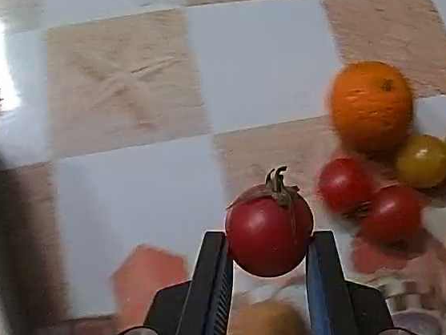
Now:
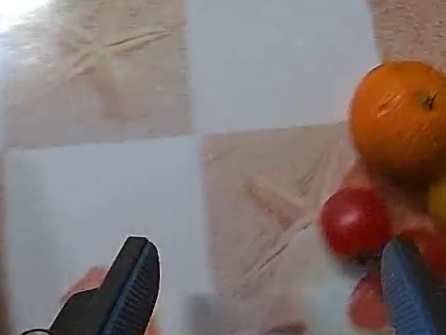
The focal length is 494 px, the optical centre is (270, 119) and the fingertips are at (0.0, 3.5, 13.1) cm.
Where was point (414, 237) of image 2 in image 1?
[388, 194]
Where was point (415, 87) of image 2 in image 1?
[375, 77]
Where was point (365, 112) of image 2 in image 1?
[339, 99]
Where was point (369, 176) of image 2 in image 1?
[349, 152]
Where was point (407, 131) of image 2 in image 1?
[373, 109]
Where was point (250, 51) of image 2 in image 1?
[244, 69]
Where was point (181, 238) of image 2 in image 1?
[208, 214]
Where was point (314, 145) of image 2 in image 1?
[304, 134]
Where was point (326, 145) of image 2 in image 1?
[313, 133]
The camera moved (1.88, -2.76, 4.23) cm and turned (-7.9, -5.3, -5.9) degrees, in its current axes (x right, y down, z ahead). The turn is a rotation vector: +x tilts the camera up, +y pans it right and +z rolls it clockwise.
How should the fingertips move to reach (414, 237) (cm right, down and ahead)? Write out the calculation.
In image 1: (388, 194)
Lens distortion: noticeable, but triangulation still works here
With the camera's turn undone = (388, 194) rotated by (7.9, 5.3, 5.9) degrees = (431, 141)
Parallax in y = 141 − 237 = -96 px
Pixels from centre = 141 − 119 = 22 px
Depth = (focal length × move down − pixels from centre × move ahead) / parallax = (494 × (-2.76) − 22 × 4.23) / (-96) = (-1363.44 − 93.06) / (-96) = -1456.5 / (-96) = 15.2 cm
Right of the camera ≈ 4.6 cm
Down from the camera ≈ 3.8 cm
Offset = (right, down, depth) − fingertips = (4.6, 3.8, 15.2) − (0.0, 3.5, 13.1) = (4.6, 0.3, 2.1) cm
Between the fingers? no
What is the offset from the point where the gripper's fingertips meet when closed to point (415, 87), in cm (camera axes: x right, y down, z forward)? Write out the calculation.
In image 1: (375, 77)
Lens distortion: small
With the camera's turn undone = (375, 77) rotated by (7.9, 5.3, 5.9) degrees = (434, 19)
Parallax in y = 19 − 87 = -68 px
Pixels from centre = 19 − 119 = -100 px
Depth = (focal length × move down − pixels from centre × move ahead) / parallax = (494 × (-2.76) − (-100) × 4.23) / (-68) = (-1363.44 − (-423)) / (-68) = -940.44 / (-68) = 13.8 cm
Right of the camera = (x − centre x) × depth / focal length = (415 − 270) × 13.8 / 494 = 4.1 cm
Down from the camera = (y − centre y) × depth / focal length = (87 − 119) × 13.8 / 494 = -0.9 cm
Offset = (right, down, depth) − fingertips = (4.1, -0.9, 13.8) − (0.0, 3.5, 13.1) = (4.1, -4.4, 0.7) cm
Between the fingers? no
